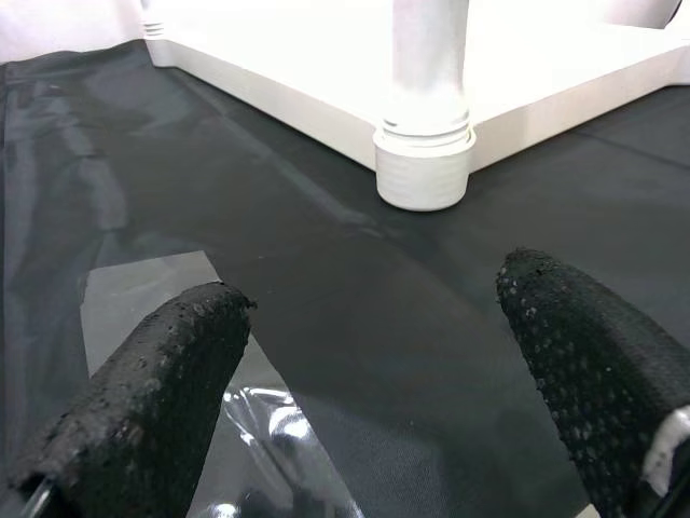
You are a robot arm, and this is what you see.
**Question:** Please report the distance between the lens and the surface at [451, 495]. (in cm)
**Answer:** 11.5cm from the camera.

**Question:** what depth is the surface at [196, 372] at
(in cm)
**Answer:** Somewhere near 7.2cm.

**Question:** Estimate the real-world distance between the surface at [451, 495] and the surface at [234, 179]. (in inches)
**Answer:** roughly 8.4in

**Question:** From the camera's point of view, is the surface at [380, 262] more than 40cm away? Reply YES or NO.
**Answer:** NO

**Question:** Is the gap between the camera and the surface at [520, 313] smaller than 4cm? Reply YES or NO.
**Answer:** NO

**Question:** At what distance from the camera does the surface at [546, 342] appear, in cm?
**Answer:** Estimated at 8.1cm.

